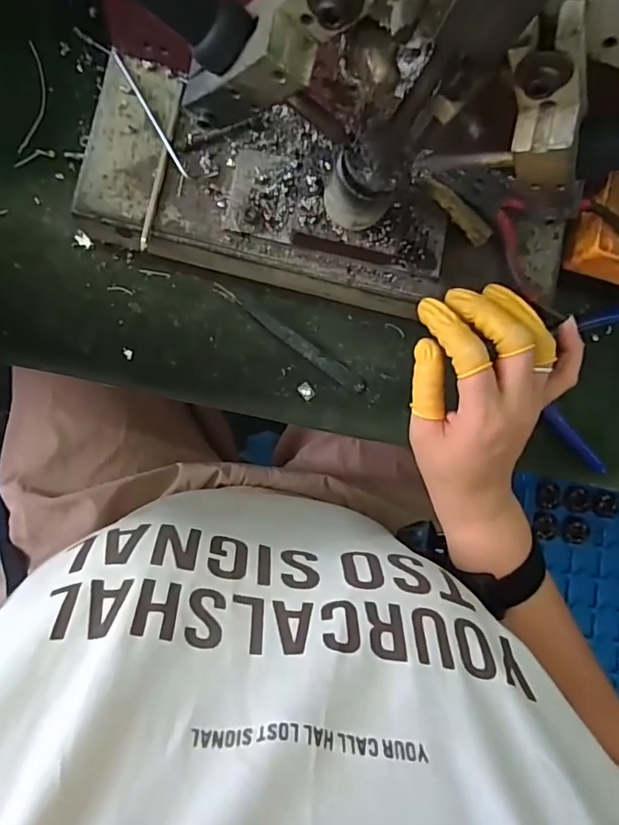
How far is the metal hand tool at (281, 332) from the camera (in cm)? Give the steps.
Edges: (217, 283), (365, 392)
Physical size across the view ≈ 12.3 cm
Size in pixels = sqrt((365 - 217)^2 + (392 - 283)^2) = 184 px
Focal length ≈ 530 px
Depth = focal length * physical size / size in pixels = 530 * 12.3 / 184 = 35.4 cm
